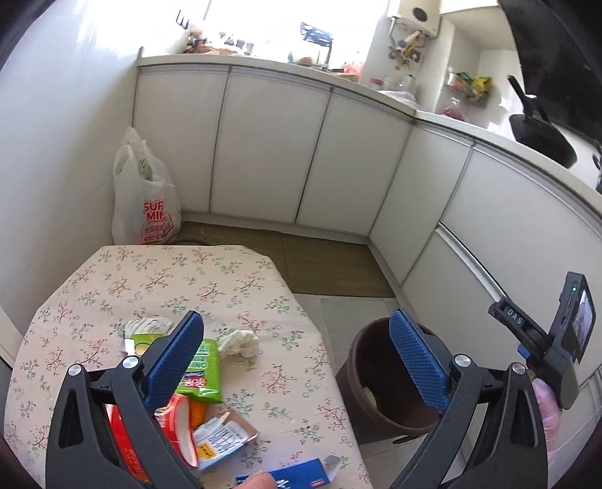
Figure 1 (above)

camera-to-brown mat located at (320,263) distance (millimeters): 1035
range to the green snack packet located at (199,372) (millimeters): 266
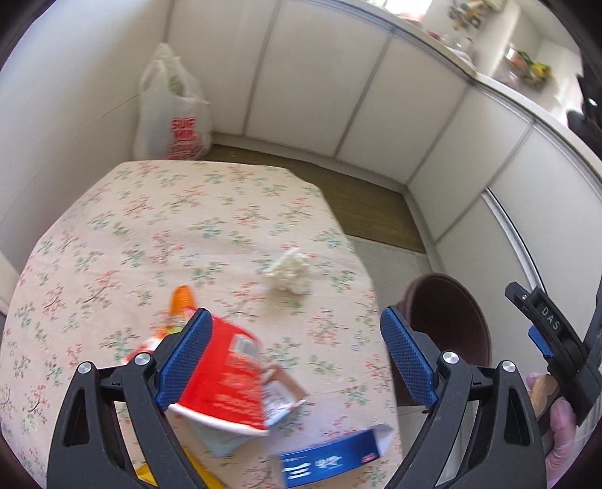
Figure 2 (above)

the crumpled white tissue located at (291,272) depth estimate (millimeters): 292
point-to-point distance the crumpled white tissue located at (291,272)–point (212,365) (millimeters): 162
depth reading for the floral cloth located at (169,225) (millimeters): 321
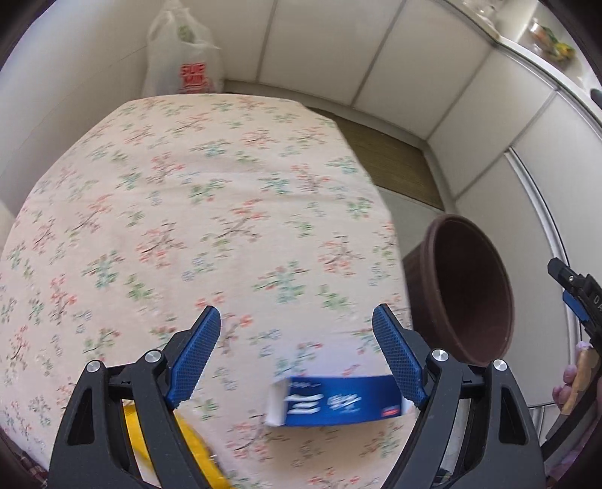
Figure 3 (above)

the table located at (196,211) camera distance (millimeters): 243
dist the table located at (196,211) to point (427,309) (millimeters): 301
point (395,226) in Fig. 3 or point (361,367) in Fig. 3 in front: point (361,367) in Fig. 3
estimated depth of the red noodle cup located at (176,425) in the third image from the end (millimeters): 159
